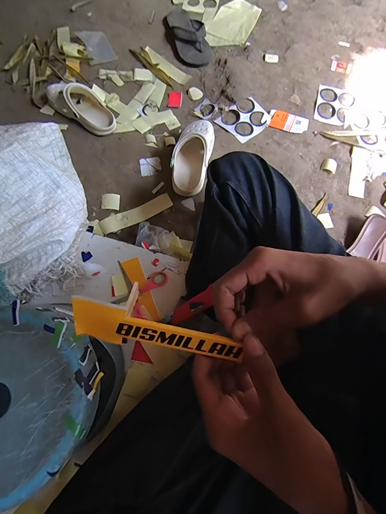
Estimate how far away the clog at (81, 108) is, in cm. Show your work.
Edge pixels: (48, 86), (115, 128)
Physical size ≈ 24.0 cm
Size in pixels = sqrt((115 - 48)^2 + (128 - 86)^2) = 79 px
Focal length ≈ 240 px
Depth = focal length * physical size / size in pixels = 240 * 24.0 / 79 = 72.9 cm
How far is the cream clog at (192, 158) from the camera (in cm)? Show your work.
Edge pixels: (201, 119), (180, 196)
Physical size ≈ 21.5 cm
Size in pixels = sqrt((201 - 180)^2 + (196 - 119)^2) = 80 px
Depth = focal length * physical size / size in pixels = 240 * 21.5 / 80 = 64.5 cm
